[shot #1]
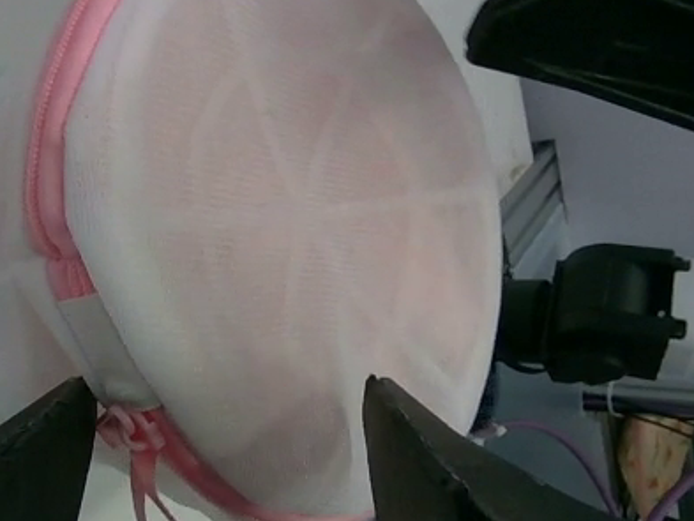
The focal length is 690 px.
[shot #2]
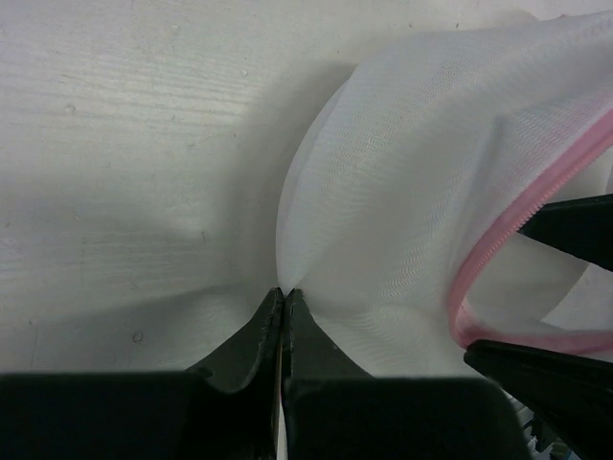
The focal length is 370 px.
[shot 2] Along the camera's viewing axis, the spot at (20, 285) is 121mm out.
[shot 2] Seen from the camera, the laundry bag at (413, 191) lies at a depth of 164mm.
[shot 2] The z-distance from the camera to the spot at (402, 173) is 163mm.
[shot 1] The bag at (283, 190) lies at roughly 165mm from the camera.
